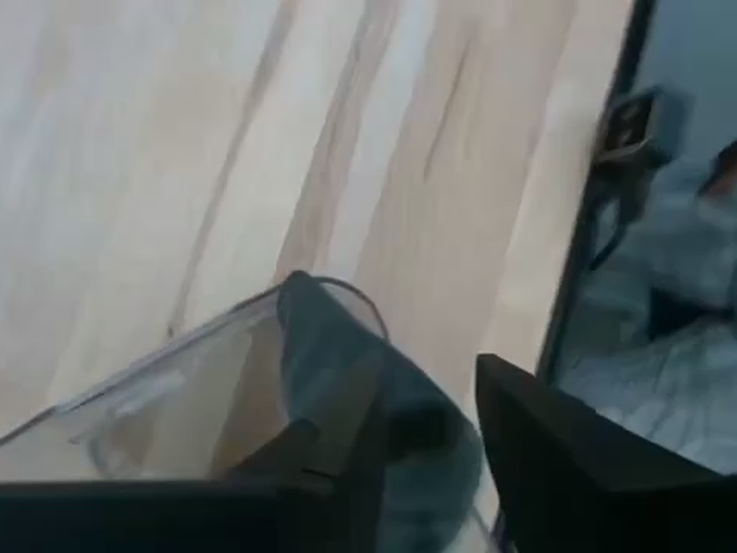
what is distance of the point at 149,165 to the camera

The depth is 29.3 cm.

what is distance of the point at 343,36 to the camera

The depth is 32.7 cm.

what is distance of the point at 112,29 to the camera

The depth is 29.0 cm.

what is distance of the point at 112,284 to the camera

The depth is 28.7 cm.

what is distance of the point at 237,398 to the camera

The depth is 30.2 cm.

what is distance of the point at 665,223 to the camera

The depth is 67.2 cm.

